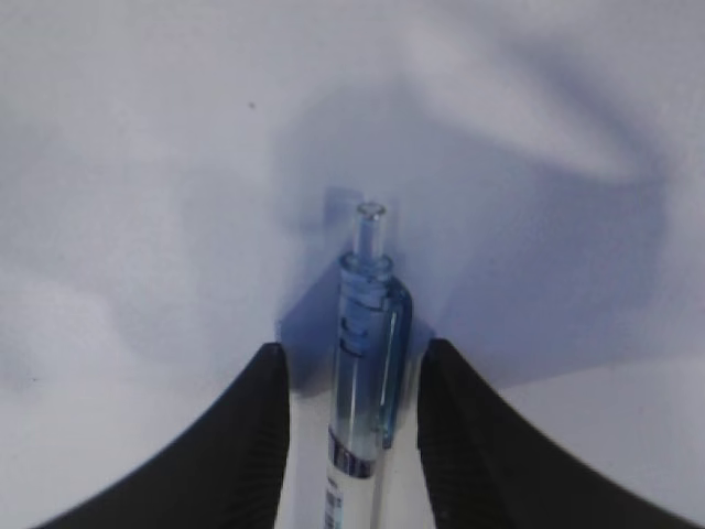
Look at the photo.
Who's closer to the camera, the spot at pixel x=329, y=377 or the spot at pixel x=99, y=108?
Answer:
the spot at pixel x=99, y=108
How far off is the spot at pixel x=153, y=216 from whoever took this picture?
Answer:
11.2 cm
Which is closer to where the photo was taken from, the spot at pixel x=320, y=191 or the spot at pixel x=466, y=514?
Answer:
the spot at pixel x=466, y=514
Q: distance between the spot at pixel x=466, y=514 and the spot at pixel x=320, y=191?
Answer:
6.1 cm
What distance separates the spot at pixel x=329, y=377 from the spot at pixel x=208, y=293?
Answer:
3.3 cm
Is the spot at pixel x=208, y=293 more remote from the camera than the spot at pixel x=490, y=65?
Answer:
yep
